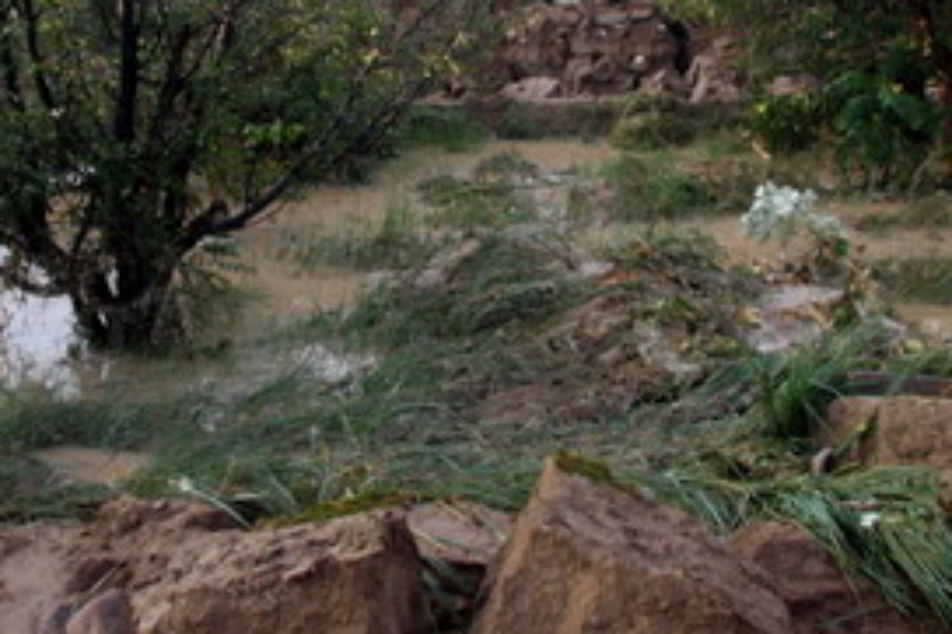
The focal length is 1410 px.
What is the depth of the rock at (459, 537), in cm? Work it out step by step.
Opposite edges: (405, 518), (512, 527)
True size: about 28.3 cm
Size in pixels = sqrt((512 - 405)^2 + (527 - 518)^2) = 107 px
Depth = focal length * true size / size in pixels = 1410 * 28.3 / 107 = 372.9 cm
